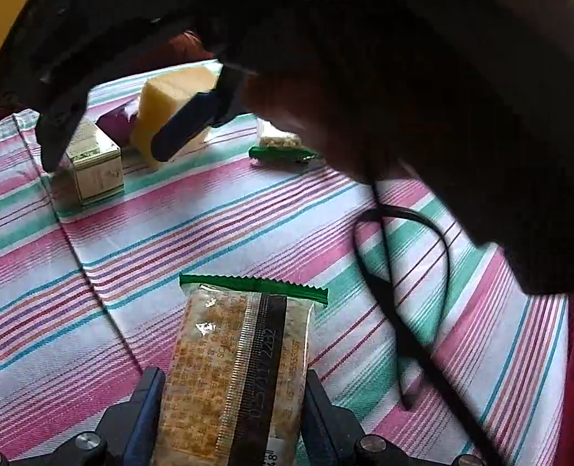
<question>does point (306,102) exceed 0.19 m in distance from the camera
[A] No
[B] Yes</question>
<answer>A</answer>
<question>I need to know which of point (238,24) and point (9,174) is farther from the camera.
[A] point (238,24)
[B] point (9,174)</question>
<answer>B</answer>
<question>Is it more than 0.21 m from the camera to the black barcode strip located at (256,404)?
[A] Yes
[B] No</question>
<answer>B</answer>
